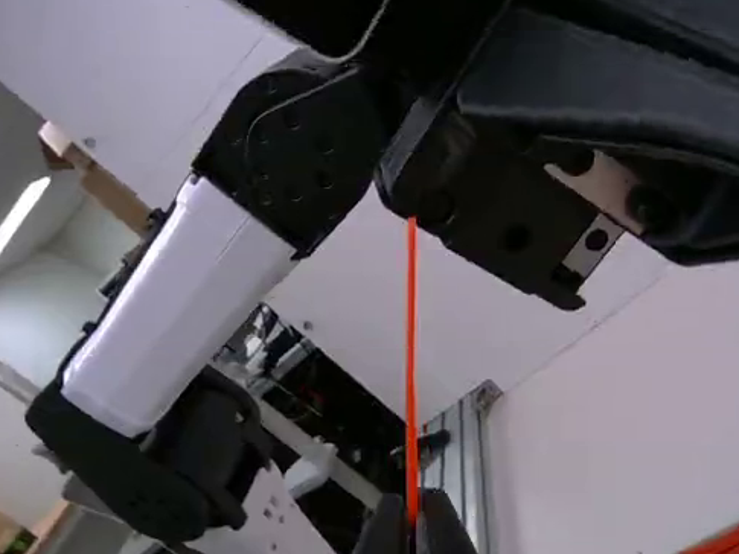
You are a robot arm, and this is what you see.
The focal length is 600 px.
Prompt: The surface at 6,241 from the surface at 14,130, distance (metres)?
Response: That's roughly 1.088 metres.

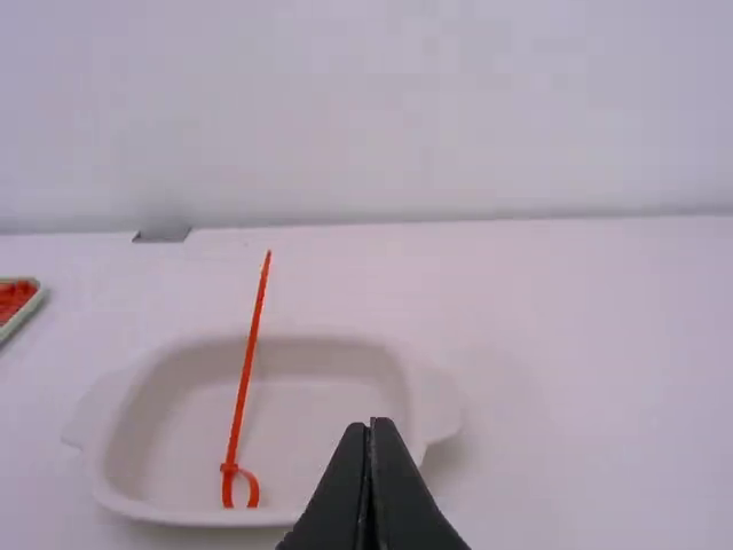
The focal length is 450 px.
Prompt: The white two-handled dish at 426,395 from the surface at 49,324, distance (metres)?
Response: That's roughly 0.359 metres.

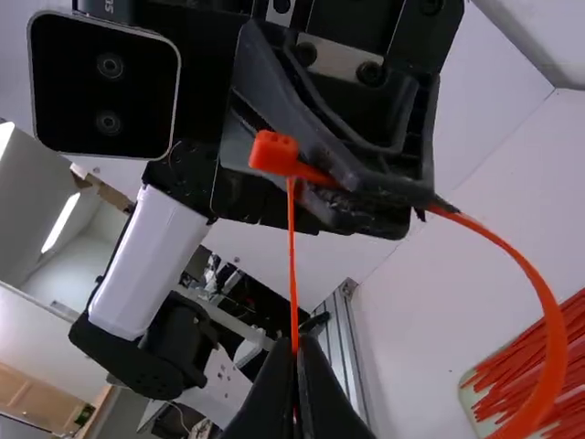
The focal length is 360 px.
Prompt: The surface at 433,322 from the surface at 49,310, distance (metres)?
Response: That's roughly 4.219 metres.

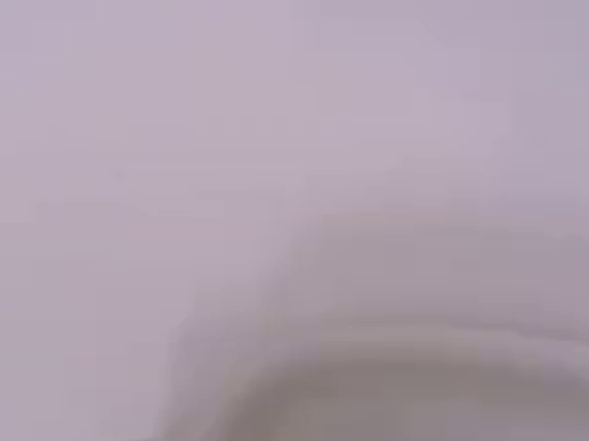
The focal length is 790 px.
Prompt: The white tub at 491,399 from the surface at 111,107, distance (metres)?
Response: That's roughly 0.166 metres.

